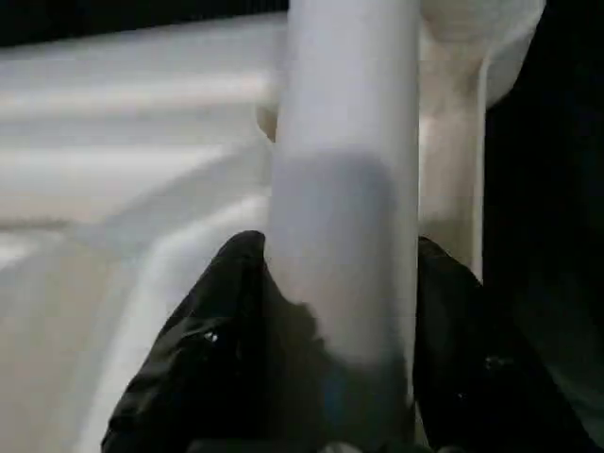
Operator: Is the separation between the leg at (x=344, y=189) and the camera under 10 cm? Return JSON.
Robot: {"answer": true}
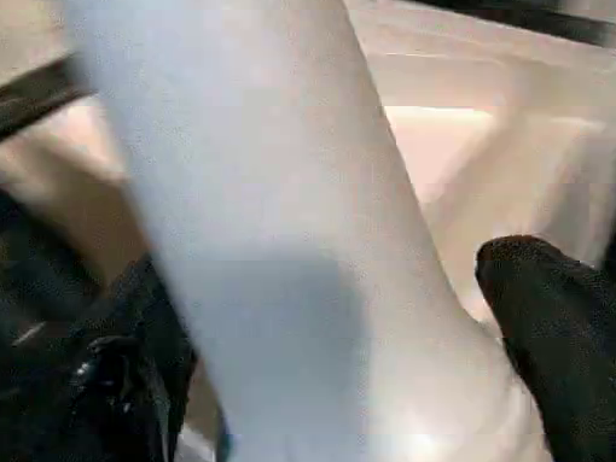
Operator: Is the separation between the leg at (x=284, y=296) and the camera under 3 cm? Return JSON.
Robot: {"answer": false}
